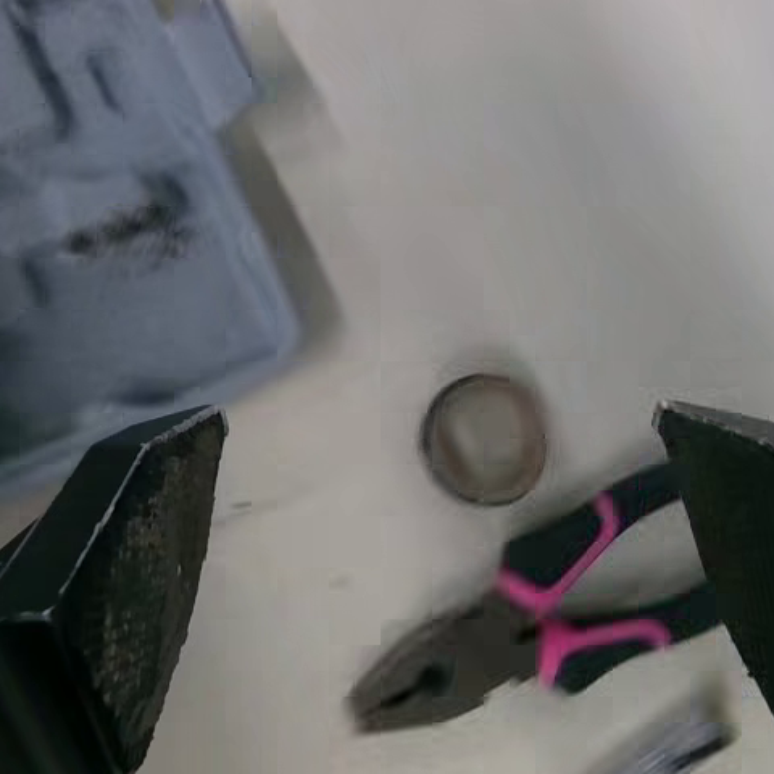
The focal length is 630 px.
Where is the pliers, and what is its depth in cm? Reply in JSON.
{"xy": [557, 629], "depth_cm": 19.8}
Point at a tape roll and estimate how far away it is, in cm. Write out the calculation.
Pixel: (484, 437)
Edges: (474, 375), (491, 507)
Span in the image = sqrt((491 - 474)^2 + (507 - 375)^2) = 133 px
Physical span ≈ 4.5 cm
Distance from the camera = focal length * physical span / span in the image = 630 * 4.5 / 133 = 21.3 cm
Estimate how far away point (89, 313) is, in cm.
19.3
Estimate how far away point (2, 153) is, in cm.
19.7
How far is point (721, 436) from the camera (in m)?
0.08
